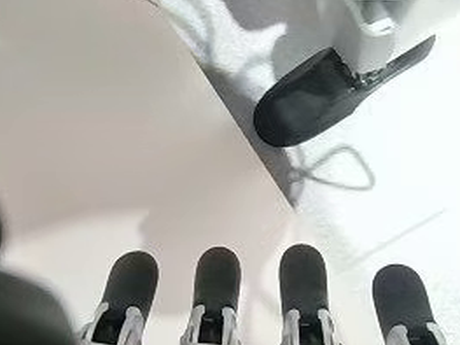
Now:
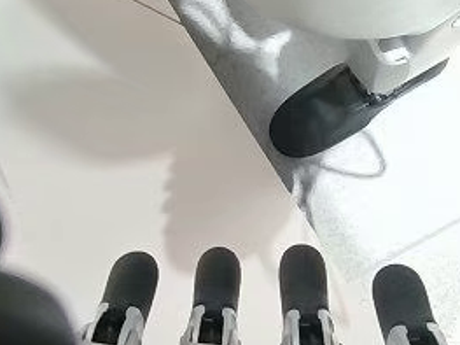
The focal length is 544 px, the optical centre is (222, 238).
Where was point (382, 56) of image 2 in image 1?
[366, 28]
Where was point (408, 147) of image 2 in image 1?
[395, 136]
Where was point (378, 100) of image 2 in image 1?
[364, 85]
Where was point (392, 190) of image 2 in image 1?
[380, 179]
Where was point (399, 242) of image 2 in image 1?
[388, 232]
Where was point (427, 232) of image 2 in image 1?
[417, 221]
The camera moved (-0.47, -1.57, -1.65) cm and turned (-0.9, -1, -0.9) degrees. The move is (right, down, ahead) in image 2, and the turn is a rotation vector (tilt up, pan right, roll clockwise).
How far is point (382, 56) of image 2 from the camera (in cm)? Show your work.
In image 1: (366, 28)
Lens distortion: small
Corrected for the turn = (366, 28) rotated by (0.9, 1, 0.9) degrees = (381, 19)
Parallax in y = 19 − 56 = -37 px
Pixels from centre = 19 − 238 = -219 px
Depth = (focal length × move down − pixels from centre × move ahead) ÷ parallax = (544 × (-1.57) − (-219) × (-1.65)) ÷ (-37) = (-854.08 − 361.35) ÷ (-37) = -1215.43 ÷ (-37) = 32.8 cm
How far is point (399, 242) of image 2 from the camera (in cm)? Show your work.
In image 1: (388, 232)
Lens distortion: small
Corrected for the turn = (388, 232) rotated by (0.9, 1, 0.9) degrees = (399, 226)
Parallax in y = 226 − 242 = -16 px
Pixels from centre = 226 − 238 = -12 px
Depth = (focal length × move down − pixels from centre × move ahead) ÷ parallax = (544 × (-1.57) − (-12) × (-1.65)) ÷ (-16) = (-854.08 − 19.8) ÷ (-16) = -873.88 ÷ (-16) = 54.6 cm
